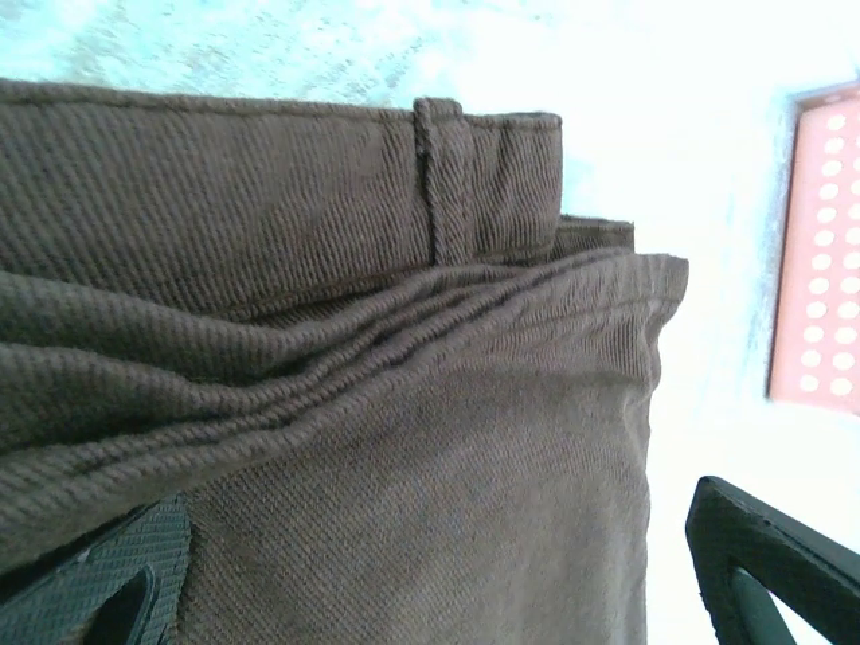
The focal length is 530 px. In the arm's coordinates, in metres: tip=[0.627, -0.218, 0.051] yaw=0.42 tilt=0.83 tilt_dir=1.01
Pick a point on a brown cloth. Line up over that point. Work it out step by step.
Brown cloth: pixel (405, 470)
Going straight down, the gripper lands at: (355, 474)
Gap right in the image ~ 0.014 m
Gap up in the image ~ -0.002 m
Image right, in the arm's axes = (cos(yaw), sin(yaw)) = (cos(0.42), sin(0.42)) = (0.913, 0.408)
Image up, in the arm's axes = (-sin(yaw), cos(yaw)) = (-0.408, 0.913)
Move = gap right * image right + gap up * image up = 0.014 * (0.913, 0.408) + (-0.002) * (-0.408, 0.913) = (0.014, 0.004) m
Goal = tip + move = (0.627, -0.218) + (0.014, 0.004) = (0.641, -0.214) m
Length of the move = sqrt(0.014**2 + 0.004**2) = 0.015 m
Lined up before the move (within 0.02 m)? 0.015 < 0.02, so yes
